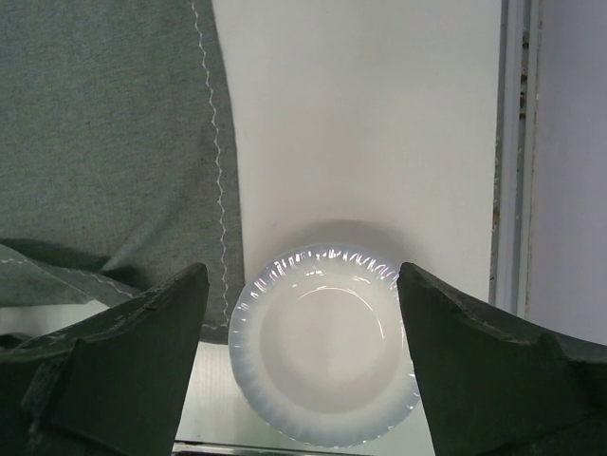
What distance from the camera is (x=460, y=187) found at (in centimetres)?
40.6

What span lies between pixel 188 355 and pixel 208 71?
0.38 m

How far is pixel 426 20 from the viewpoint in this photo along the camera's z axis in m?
0.41

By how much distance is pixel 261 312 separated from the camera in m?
0.39

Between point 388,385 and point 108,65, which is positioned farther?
point 108,65

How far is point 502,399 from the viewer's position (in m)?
0.07

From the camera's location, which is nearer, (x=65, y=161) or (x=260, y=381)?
(x=260, y=381)

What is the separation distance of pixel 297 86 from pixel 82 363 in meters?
0.40

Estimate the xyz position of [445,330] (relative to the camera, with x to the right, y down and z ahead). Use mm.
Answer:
(38, 28, 100)

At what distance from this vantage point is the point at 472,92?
40.5 centimetres

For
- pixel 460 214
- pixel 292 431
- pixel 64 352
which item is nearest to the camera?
pixel 64 352

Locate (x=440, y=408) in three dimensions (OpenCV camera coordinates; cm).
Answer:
(3.8, 5.1, 10.4)

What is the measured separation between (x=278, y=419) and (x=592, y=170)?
38.9 cm

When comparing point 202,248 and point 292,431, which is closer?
point 292,431

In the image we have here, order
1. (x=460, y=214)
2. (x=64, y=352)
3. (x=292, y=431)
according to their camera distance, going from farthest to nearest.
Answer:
(x=460, y=214) > (x=292, y=431) > (x=64, y=352)

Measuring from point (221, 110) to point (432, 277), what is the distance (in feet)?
1.18

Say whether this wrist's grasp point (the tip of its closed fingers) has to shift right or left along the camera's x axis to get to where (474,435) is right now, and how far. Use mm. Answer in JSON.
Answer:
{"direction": "right", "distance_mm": 41}

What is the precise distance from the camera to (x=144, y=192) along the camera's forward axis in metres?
0.42

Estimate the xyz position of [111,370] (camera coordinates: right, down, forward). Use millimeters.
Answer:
(-40, 29, 74)

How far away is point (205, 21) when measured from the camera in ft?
1.38

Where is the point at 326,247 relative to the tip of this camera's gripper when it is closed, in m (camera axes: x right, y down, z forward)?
(0.023, 0.003, 0.234)

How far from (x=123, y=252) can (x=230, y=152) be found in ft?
0.56

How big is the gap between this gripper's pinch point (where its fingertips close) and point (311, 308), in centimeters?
26.4

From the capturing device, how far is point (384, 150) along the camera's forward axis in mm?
410

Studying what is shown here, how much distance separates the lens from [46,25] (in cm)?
43.1

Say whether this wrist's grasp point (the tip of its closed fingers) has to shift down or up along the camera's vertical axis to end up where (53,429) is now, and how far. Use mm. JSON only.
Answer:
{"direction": "down", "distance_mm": 17}

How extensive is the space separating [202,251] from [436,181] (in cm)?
27.3
